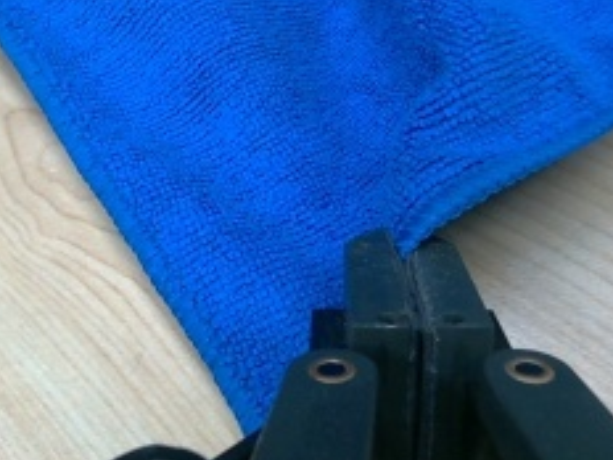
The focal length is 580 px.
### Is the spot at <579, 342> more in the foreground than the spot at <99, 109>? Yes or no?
yes

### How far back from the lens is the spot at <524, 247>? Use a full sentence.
In this image, the depth of the spot at <524, 247> is roughly 5.1 inches.

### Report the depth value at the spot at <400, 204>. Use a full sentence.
The spot at <400, 204> is at a depth of 4.0 inches.

